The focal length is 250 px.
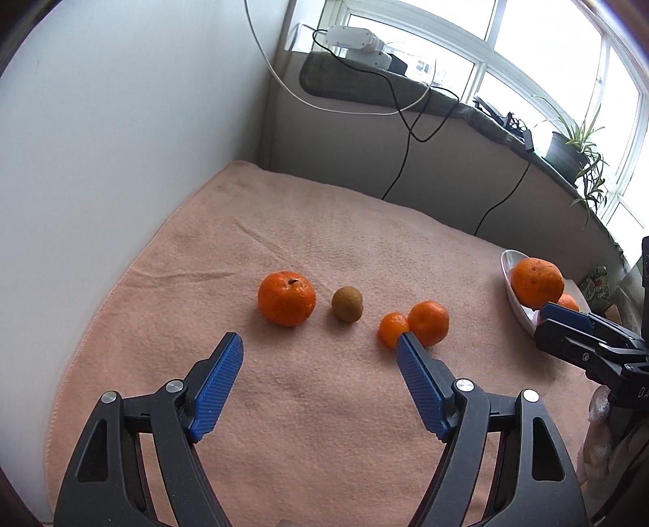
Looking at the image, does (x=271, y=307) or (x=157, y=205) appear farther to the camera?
(x=157, y=205)

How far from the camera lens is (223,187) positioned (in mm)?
273

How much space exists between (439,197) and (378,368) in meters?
0.415

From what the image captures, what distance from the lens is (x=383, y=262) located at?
0.251 meters

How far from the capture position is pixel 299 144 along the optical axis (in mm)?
431

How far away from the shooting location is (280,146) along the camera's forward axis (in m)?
0.440

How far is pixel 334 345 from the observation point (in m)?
0.173

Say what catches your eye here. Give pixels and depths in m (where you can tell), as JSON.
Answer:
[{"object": "brown kiwi-like fruit", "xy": [347, 304], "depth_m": 0.181}, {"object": "small mandarin", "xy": [393, 329], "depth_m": 0.178}, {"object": "pink towel", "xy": [308, 243], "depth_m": 0.242}, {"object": "white wall", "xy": [122, 142]}, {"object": "larger mandarin", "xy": [428, 322], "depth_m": 0.176}]

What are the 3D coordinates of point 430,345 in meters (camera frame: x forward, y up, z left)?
(0.179, -0.061, -0.089)

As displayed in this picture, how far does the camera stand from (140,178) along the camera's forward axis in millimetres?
146

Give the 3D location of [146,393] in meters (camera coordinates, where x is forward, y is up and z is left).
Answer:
(0.111, -0.075, 0.106)

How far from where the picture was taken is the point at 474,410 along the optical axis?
0.057 meters

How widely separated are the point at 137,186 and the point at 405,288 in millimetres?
252

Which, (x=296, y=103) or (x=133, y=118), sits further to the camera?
(x=296, y=103)

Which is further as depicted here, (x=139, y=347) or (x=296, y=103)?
(x=296, y=103)

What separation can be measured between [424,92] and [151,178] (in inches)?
17.11

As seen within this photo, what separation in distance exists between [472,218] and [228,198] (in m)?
0.492

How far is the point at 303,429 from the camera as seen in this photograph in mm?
126
